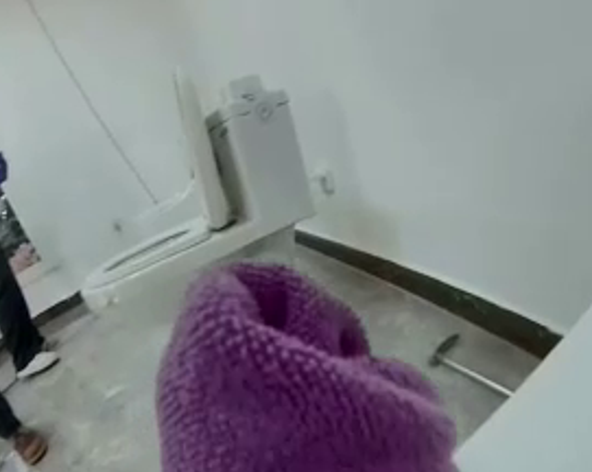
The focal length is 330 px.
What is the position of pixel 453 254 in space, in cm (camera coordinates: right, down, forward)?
(42.3, 3.4, 85.3)

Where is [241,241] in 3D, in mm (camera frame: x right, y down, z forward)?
(-139, 11, 856)

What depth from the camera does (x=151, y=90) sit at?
7.988 ft

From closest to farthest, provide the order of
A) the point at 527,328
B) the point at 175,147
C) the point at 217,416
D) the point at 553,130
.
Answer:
1. the point at 217,416
2. the point at 553,130
3. the point at 527,328
4. the point at 175,147

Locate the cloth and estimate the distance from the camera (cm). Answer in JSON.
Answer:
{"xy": [302, 440], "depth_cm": 4.4}

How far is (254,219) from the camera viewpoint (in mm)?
863

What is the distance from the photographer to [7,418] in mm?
851

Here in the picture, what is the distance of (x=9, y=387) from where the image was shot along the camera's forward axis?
1.463 m

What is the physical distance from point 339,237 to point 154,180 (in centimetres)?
174.9

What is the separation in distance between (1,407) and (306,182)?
1.296 meters

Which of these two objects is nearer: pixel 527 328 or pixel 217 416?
pixel 217 416

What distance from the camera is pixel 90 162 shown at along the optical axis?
2.328m

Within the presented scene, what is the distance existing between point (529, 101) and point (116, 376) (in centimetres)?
154.8

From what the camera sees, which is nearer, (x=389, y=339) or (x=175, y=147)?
(x=389, y=339)

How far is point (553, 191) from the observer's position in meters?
0.552

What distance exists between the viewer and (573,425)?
0.320 feet

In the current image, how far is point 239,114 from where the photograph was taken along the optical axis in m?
0.808

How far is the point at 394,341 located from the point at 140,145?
2368 millimetres
